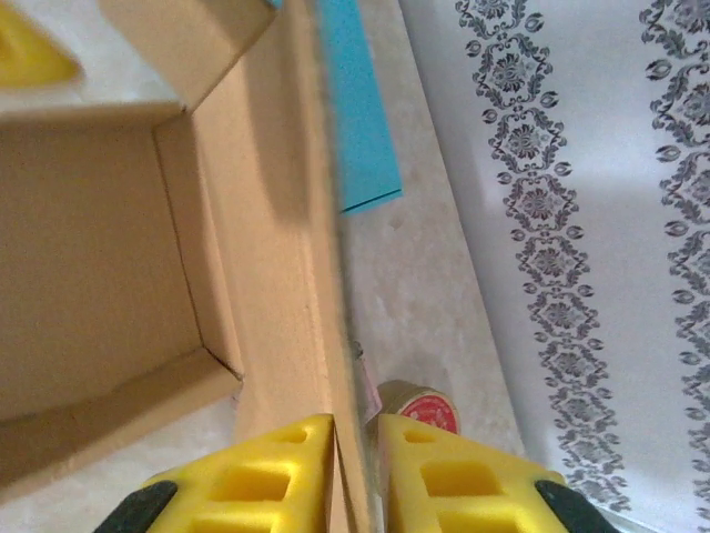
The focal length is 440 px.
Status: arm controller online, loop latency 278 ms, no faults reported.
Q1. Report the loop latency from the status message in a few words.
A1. Loop latency is 278 ms

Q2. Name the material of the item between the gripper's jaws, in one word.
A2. Cardboard

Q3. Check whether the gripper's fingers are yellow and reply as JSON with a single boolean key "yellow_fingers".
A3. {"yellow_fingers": true}

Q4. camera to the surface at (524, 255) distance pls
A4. 440mm.

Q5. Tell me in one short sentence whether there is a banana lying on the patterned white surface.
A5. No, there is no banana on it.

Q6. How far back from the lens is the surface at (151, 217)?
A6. 246mm.

